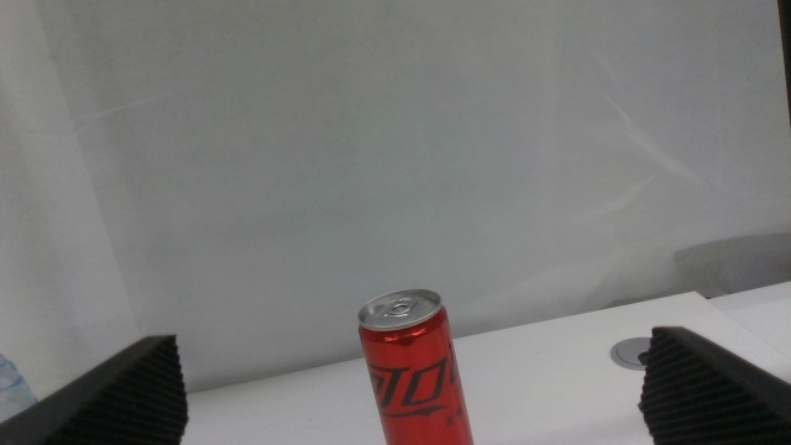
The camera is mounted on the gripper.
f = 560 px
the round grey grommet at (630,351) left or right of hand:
Right.
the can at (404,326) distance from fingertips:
0.184 m.
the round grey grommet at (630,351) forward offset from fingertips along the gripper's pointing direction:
0.337 m.
